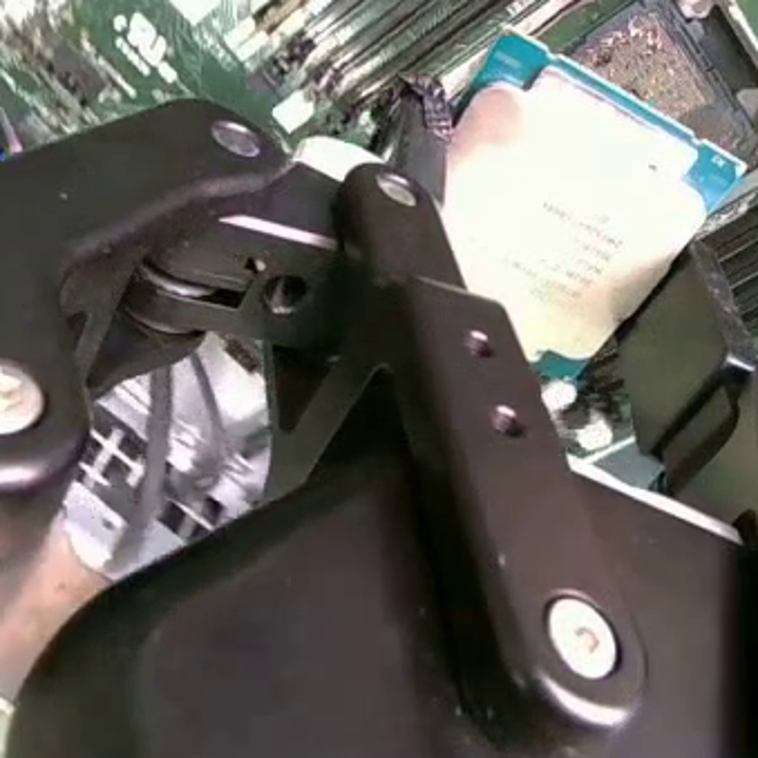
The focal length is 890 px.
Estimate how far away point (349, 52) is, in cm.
23.2
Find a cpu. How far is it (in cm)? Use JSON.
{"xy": [582, 215], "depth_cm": 14.6}
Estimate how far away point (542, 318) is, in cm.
15.7
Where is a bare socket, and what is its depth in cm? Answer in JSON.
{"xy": [671, 50], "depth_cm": 22.7}
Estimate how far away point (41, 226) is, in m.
0.08
